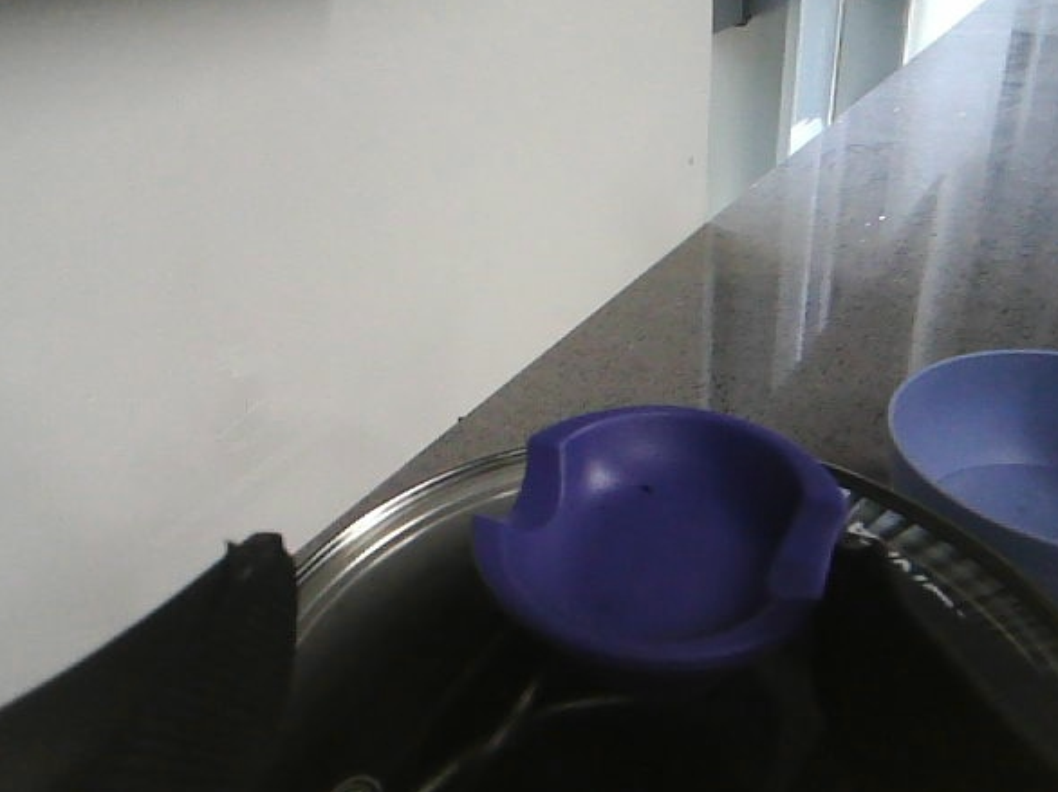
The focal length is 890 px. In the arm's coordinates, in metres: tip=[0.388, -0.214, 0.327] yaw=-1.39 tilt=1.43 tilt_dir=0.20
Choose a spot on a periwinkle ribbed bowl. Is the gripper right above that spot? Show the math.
Periwinkle ribbed bowl: pixel (1013, 442)
Where the gripper would land: (565, 661)
Gap right in the image ≈ 0.208 m
Gap up in the image ≈ 0.271 m
Image right, in the arm's axes = (cos(yaw), sin(yaw)) = (cos(-1.39), sin(-1.39)) = (0.180, -0.984)
Image up, in the arm's axes = (-sin(yaw), cos(yaw)) = (0.984, 0.180)
Move = gap right × image right + gap up × image up = 0.208 × (0.180, -0.984) + 0.271 × (0.984, 0.180) = (0.304, -0.156) m
Target = tip + move = (0.388, -0.214) + (0.304, -0.156) = (0.692, -0.370) m
Distance to move = √(0.304² + (-0.156)²) = 0.342 m
Lined up (within 0.02 m)? 0.342 ≥ 0.02, so no
